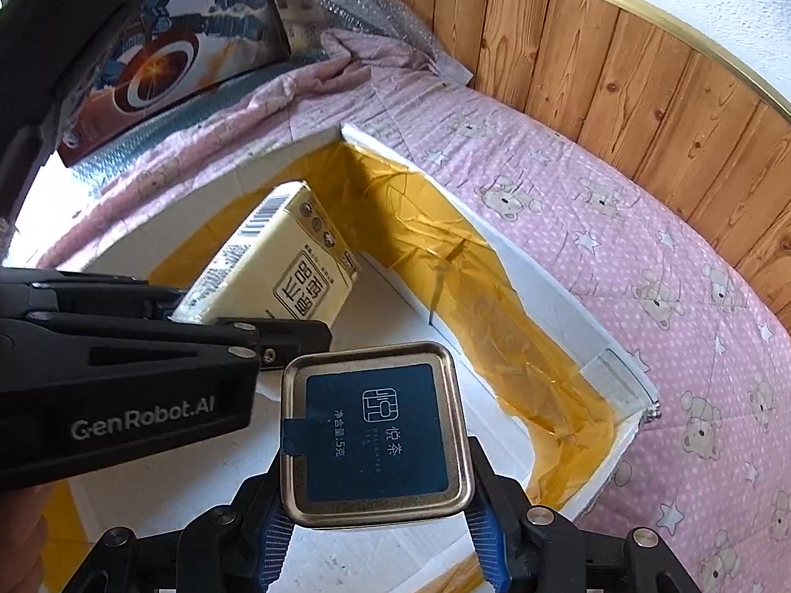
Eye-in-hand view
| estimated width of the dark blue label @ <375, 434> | 1.3 in |
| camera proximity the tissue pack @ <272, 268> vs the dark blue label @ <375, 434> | The dark blue label |
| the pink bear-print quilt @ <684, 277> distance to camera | 11.7 in |
